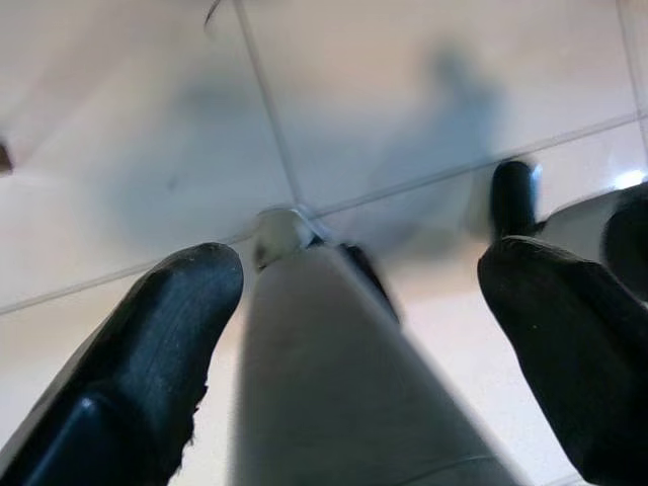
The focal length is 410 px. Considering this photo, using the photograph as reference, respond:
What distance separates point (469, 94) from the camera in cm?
59.9

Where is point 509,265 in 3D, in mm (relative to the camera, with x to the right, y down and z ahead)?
(42, 5, 93)

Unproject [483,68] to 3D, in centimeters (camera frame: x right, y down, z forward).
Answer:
(23.2, -26.0, 59.7)

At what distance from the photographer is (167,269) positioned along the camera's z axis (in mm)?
79

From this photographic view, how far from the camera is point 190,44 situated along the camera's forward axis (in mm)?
591

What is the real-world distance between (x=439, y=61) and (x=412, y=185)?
0.611 feet

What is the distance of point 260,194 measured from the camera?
23.86 inches

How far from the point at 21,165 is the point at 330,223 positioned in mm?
473

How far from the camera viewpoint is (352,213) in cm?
62.1

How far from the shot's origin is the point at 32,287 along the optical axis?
61.1cm

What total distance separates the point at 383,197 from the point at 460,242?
0.451 ft

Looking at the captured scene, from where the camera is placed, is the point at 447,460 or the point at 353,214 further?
the point at 353,214

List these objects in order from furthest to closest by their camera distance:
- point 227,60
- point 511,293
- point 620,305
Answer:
1. point 227,60
2. point 511,293
3. point 620,305

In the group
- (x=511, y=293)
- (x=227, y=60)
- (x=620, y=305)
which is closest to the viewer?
(x=620, y=305)

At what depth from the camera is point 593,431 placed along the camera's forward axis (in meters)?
0.068

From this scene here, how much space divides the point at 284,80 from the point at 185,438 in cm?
58.8

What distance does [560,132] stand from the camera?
2.008 feet

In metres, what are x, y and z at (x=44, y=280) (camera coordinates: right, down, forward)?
(-0.431, 0.057, 0.610)

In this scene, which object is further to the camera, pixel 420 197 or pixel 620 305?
pixel 420 197

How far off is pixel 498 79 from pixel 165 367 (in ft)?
2.167

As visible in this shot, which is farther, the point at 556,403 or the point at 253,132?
the point at 253,132

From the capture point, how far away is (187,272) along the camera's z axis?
0.080m

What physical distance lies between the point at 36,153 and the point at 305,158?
1.322ft
